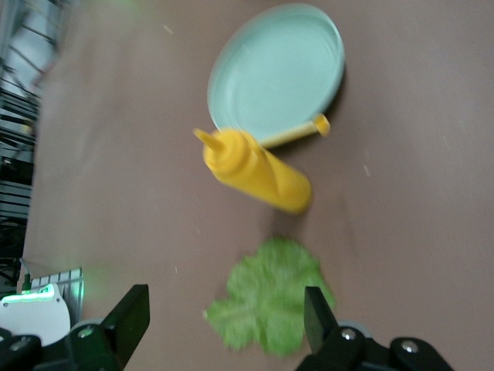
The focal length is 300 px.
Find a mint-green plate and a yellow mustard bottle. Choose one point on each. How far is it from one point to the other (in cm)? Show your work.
Mint-green plate: at (276, 73), depth ≈ 41.4 cm
Yellow mustard bottle: at (235, 158), depth ≈ 24.0 cm
Gap in the image plane ≈ 14.3 cm
Depth gap = 41.4 - 24.0 = 17.4 cm
Distance = sqrt(gap in the image plane^2 + depth gap^2) = sqrt(14.3^2 + 17.4^2) = 22.5 cm
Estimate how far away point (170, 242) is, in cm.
45.7
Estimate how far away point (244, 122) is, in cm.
41.9
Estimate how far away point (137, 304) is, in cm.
13.6
